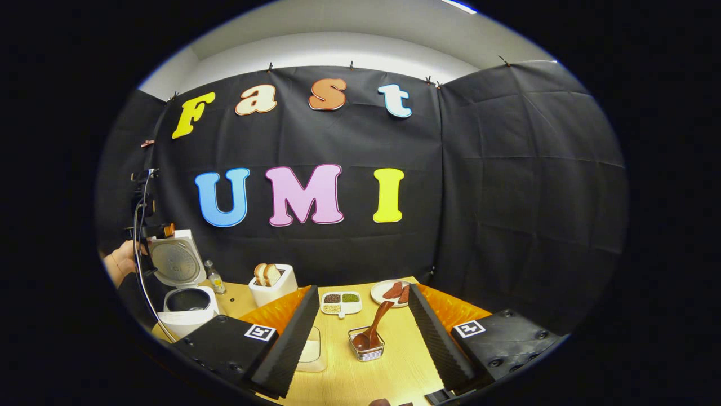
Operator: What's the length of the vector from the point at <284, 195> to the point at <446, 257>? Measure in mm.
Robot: ~966 mm
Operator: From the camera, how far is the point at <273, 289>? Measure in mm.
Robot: ~487 mm
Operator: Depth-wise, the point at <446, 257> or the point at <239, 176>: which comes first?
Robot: The point at <239, 176>
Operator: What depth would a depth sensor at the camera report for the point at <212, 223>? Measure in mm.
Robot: ~677 mm
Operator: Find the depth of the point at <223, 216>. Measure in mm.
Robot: ~698 mm
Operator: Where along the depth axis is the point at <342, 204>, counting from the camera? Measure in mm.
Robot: ~852 mm
